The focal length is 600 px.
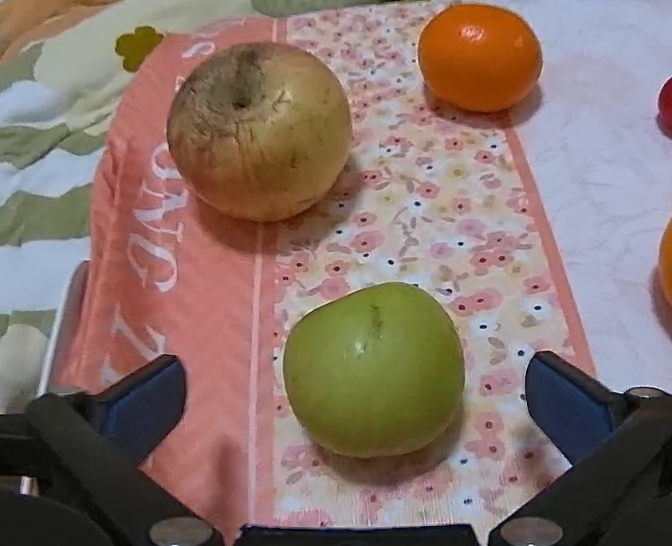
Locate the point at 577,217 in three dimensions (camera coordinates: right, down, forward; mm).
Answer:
(98, -22, 229)

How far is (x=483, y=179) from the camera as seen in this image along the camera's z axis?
0.25 metres

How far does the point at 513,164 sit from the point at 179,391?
0.577ft

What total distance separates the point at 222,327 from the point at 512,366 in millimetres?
105

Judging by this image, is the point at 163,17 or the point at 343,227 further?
the point at 163,17

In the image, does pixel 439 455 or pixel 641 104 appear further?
pixel 641 104

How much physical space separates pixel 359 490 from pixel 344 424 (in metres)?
0.03

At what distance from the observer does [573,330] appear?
199 mm

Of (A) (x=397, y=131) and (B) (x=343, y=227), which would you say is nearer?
(B) (x=343, y=227)

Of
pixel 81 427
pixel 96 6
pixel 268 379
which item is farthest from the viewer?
pixel 96 6

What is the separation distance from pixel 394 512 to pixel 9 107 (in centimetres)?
67.8

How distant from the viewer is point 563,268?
0.707 feet

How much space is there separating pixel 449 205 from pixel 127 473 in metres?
0.19

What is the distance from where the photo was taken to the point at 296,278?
22.9cm

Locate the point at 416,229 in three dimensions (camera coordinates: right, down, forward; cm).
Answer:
(3.2, -1.7, 23.5)

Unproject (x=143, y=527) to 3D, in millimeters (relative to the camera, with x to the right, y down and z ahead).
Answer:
(-23, 31, 65)

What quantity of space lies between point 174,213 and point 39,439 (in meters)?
0.18

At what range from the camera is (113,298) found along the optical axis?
20.0 centimetres

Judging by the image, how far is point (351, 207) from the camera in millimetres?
247

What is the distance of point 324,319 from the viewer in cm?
16.5

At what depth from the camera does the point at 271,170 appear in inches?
8.14

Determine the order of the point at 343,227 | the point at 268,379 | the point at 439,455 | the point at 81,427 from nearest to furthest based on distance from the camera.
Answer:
1. the point at 81,427
2. the point at 439,455
3. the point at 268,379
4. the point at 343,227

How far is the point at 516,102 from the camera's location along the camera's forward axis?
262 millimetres
